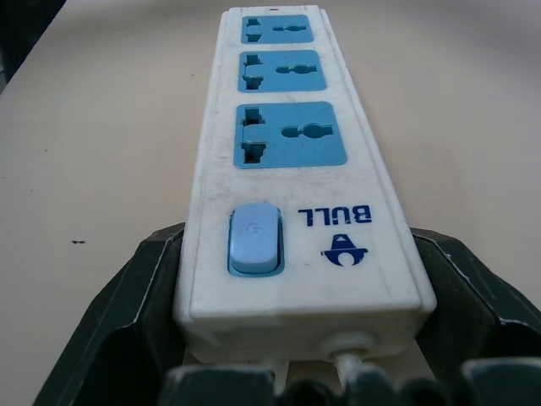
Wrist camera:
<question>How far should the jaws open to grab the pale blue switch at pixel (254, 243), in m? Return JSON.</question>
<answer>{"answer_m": 0.010}</answer>
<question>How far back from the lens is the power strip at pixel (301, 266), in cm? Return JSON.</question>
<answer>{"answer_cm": 7.1}</answer>
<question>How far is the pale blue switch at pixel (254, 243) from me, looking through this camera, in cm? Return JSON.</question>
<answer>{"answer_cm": 7.2}</answer>
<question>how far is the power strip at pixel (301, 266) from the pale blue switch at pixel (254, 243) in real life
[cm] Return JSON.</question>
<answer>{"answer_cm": 1.1}</answer>
